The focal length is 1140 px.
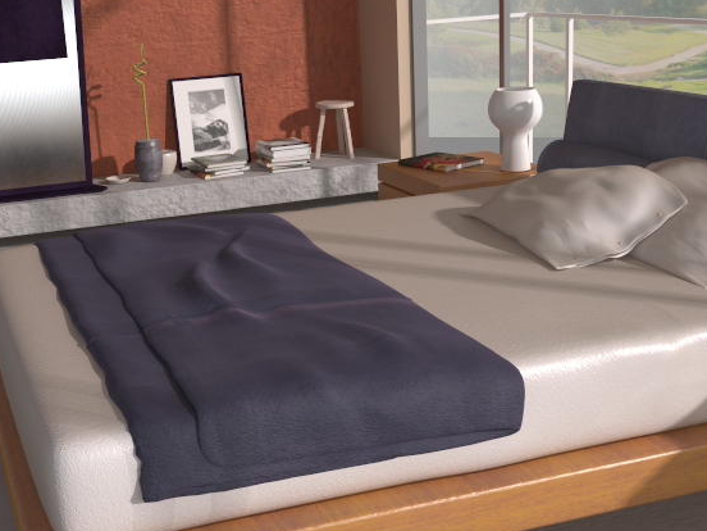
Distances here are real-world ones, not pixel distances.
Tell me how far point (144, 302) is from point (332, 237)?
937 millimetres

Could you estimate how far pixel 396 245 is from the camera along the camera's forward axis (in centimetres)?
369

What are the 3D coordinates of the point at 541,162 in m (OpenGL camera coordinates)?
(0.71, 0.39, -4.41)

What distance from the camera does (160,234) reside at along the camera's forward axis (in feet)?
12.7

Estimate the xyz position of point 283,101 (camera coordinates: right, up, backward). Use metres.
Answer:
(-0.44, 1.03, -7.16)

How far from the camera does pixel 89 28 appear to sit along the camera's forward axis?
659cm

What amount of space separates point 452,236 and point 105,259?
1.13 m

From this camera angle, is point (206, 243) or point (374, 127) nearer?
point (206, 243)

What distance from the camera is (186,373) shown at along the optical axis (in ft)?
8.28

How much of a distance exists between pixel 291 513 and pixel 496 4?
71.3 feet

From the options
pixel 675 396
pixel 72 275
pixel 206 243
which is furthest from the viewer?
pixel 206 243

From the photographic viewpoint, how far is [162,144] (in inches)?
273

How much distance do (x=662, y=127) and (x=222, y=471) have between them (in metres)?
2.33

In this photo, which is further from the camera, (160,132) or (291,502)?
(160,132)

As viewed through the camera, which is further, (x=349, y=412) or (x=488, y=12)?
(x=488, y=12)

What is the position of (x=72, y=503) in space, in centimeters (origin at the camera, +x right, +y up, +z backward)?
(-58, -49, -229)

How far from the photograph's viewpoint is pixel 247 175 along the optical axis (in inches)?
262

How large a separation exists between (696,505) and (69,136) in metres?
4.20

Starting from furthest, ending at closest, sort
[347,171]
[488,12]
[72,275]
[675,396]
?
[488,12] > [347,171] > [72,275] > [675,396]

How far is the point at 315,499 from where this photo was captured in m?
2.51

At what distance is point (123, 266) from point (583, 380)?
1477 mm

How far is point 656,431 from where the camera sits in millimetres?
2827

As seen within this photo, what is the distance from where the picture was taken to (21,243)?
638 centimetres
